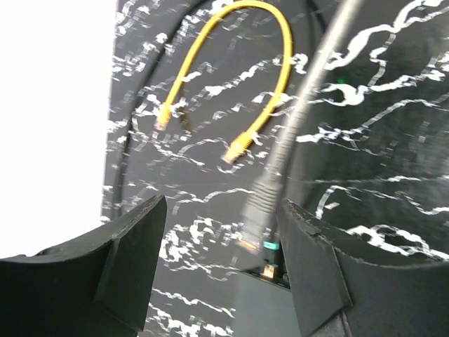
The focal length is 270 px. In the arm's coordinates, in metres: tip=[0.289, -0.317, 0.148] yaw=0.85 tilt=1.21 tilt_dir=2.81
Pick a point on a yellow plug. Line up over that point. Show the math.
Yellow plug: pixel (237, 147)
Where the gripper would land: (329, 213)
Offset right in the image ≈ -0.103 m
Offset up in the image ≈ 0.076 m
Image right, in the arm's axes = (cos(yaw), sin(yaw)) = (cos(0.85), sin(0.85)) = (0.660, 0.751)
Image up, in the arm's axes = (-sin(yaw), cos(yaw)) = (-0.751, 0.660)
Move = offset right × image right + offset up × image up = -0.103 × (0.660, 0.751) + 0.076 × (-0.751, 0.660) = (-0.125, -0.027) m
Goal = tip + move = (0.289, -0.317) + (-0.125, -0.027) = (0.164, -0.344) m
Distance to move = √((-0.125)² + (-0.027)²) = 0.128 m
Lined up before moving (within 0.02 m)? 0.128 ≥ 0.02, so no
